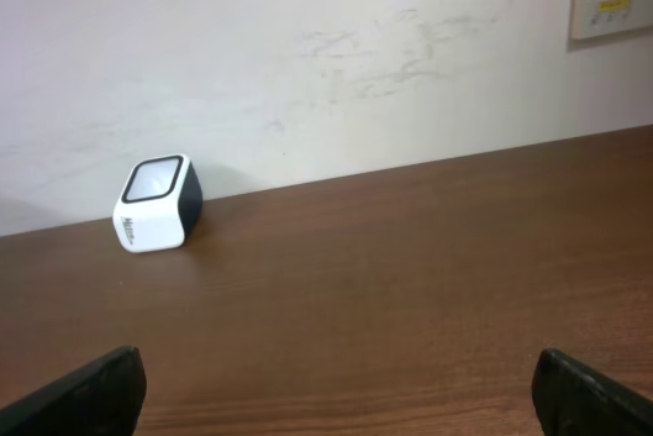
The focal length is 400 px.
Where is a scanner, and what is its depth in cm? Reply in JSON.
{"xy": [157, 203], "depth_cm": 50.3}
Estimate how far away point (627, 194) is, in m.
0.443
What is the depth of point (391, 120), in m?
0.582
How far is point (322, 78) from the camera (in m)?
0.552
